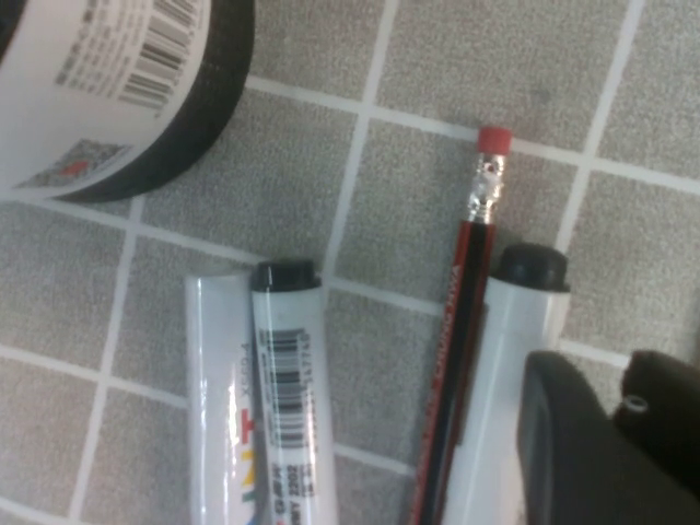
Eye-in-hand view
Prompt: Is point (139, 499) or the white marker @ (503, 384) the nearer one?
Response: white marker @ (503, 384)

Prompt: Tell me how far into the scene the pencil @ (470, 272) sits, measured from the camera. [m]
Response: 0.142

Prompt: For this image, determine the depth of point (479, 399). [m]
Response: 0.141

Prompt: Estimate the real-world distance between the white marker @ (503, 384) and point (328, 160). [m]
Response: 0.062

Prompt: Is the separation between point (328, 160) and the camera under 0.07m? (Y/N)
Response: N.

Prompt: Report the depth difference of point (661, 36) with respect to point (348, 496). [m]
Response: -0.026

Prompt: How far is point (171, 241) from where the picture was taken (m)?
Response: 0.159

